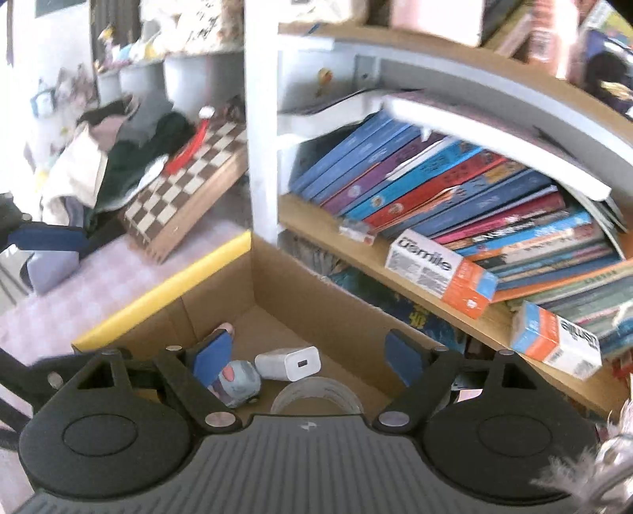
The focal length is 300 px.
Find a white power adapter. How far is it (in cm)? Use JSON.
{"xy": [291, 365], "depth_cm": 26.1}
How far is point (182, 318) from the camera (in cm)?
28.1
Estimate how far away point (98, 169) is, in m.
0.422
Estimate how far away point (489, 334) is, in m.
0.307
